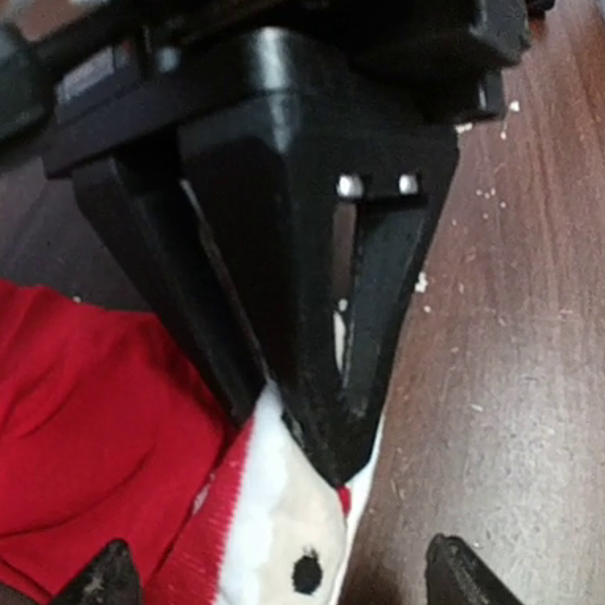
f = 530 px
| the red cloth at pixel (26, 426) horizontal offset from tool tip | left 67 millimeters |
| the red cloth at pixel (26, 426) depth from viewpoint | 126 millimeters |
